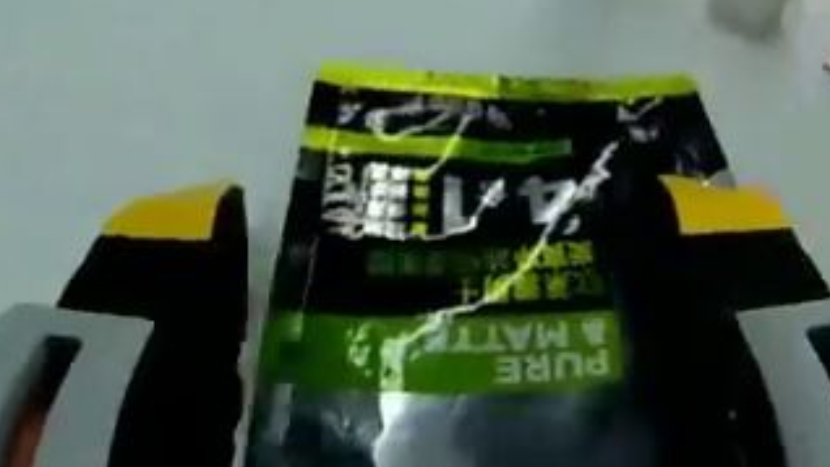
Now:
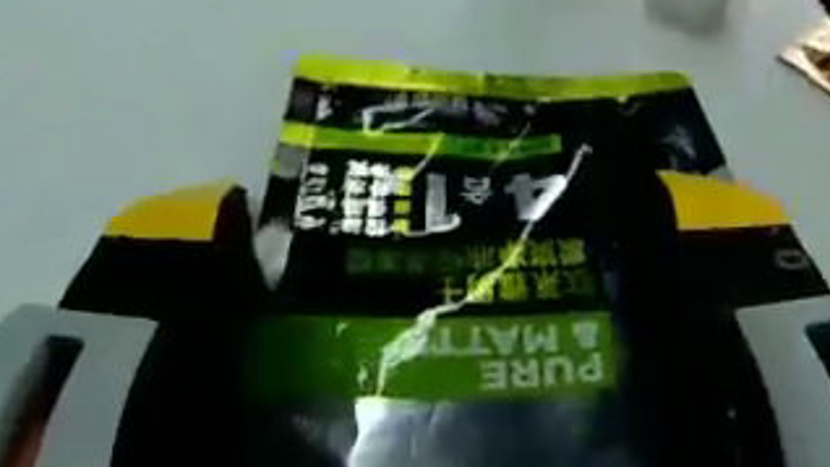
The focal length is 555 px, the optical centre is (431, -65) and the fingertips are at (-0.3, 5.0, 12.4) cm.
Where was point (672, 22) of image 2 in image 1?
[733, 26]
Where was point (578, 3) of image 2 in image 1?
[642, 5]
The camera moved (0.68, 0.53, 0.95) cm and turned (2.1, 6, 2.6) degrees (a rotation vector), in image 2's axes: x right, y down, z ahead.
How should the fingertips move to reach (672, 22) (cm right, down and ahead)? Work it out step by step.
Match in image 1: (733, 26)
Lens distortion: too large to triangulate
Depth by eye ~ 18.4 cm
Right of the camera ~ 8.6 cm
Down from the camera ~ 3.1 cm
Offset = (right, down, depth) - fingertips = (8.6, 3.1, 18.4) - (-0.3, 5.0, 12.4) = (8.9, -1.9, 6.0) cm
Would the fingertips close on that exact spot? no
